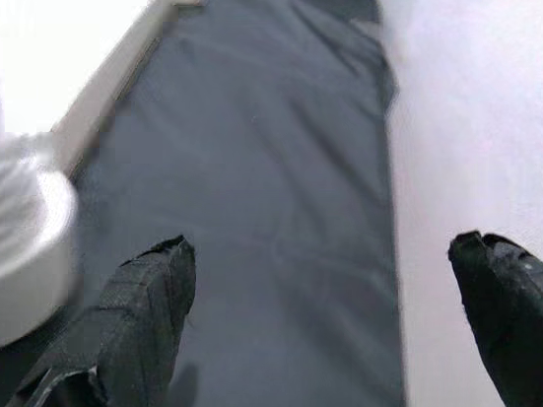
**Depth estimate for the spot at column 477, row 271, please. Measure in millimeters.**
87 millimeters

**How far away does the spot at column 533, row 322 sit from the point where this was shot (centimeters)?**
6.8 centimeters

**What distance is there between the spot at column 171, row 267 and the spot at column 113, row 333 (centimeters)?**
2.6 centimeters

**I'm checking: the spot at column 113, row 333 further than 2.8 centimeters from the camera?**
Yep

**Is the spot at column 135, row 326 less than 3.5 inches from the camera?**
Yep

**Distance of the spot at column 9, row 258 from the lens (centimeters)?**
11.7 centimeters

